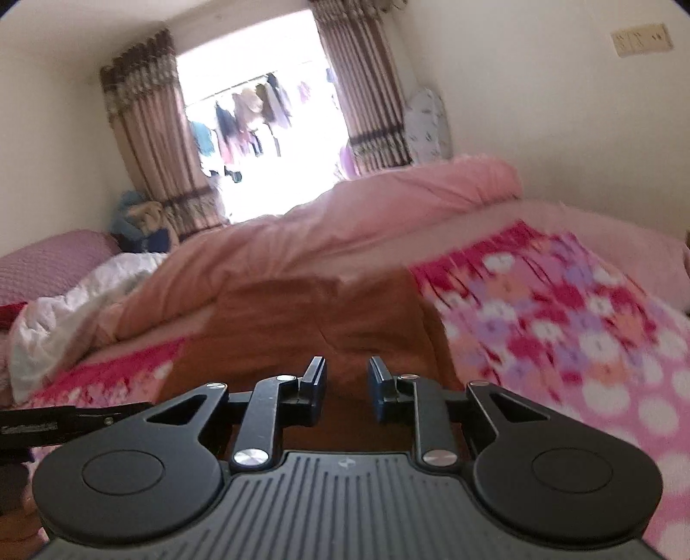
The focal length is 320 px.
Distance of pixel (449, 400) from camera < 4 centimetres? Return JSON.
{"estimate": false}

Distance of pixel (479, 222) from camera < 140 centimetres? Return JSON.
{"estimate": true}

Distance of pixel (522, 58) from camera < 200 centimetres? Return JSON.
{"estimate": true}

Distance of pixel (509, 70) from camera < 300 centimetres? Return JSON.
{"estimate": true}

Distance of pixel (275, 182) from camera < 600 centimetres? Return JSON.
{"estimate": true}

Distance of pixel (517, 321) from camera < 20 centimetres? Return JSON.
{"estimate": false}

